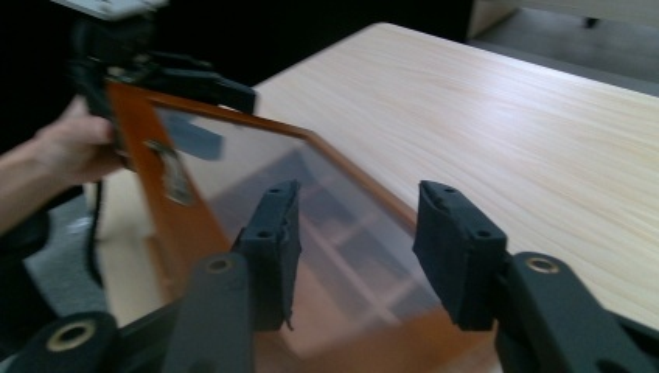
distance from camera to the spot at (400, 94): 489 millimetres.
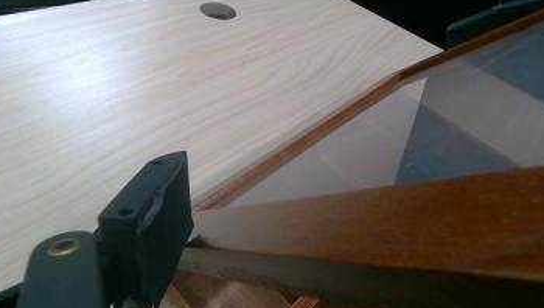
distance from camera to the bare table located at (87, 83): 301 millimetres.
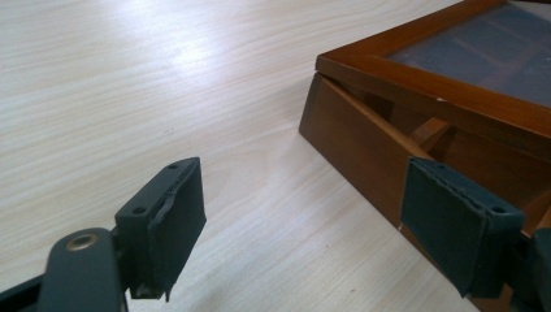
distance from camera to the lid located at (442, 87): 143 millimetres.
